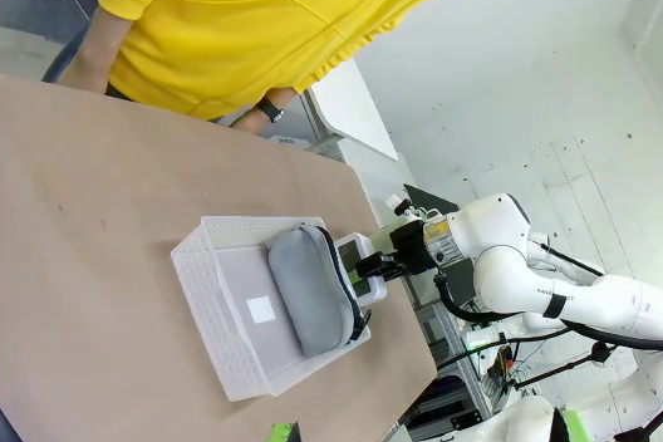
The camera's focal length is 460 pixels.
the way the white lattice basket near [229, 327] has to move sideways to be horizontally centred in the shot: right.
Going from the white lattice basket near [229, 327] to the grey zip pouch near [310, 289] in camera left/right, up/down and forward/back terms: 6.0 cm right, 4.1 cm up and 17.7 cm forward.
